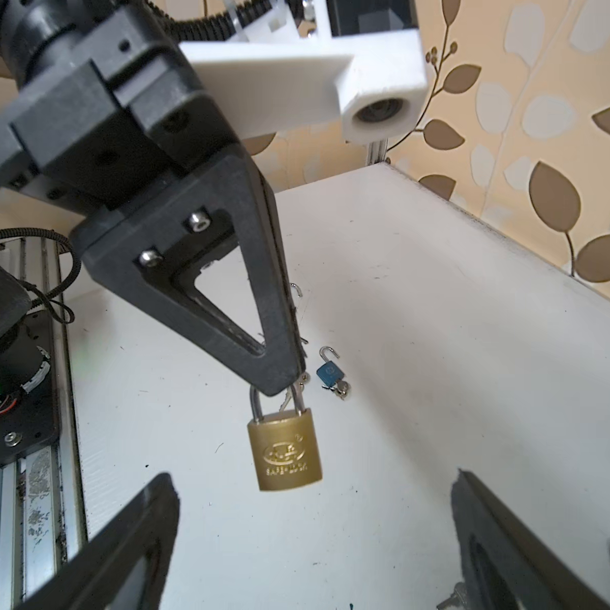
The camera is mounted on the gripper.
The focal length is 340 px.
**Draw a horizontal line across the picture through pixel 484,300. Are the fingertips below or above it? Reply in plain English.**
In the picture, the fingertips are below pixel 484,300.

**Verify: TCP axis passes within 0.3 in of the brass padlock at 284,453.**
no

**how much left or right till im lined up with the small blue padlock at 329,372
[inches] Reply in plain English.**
That's 0.8 in right.

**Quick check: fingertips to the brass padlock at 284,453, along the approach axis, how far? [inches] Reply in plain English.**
Around 1.1 in to go.

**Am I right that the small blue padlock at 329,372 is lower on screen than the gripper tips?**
No.

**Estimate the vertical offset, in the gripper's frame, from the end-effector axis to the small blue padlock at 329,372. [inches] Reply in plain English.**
It's 6.8 in down in the gripper's frame.

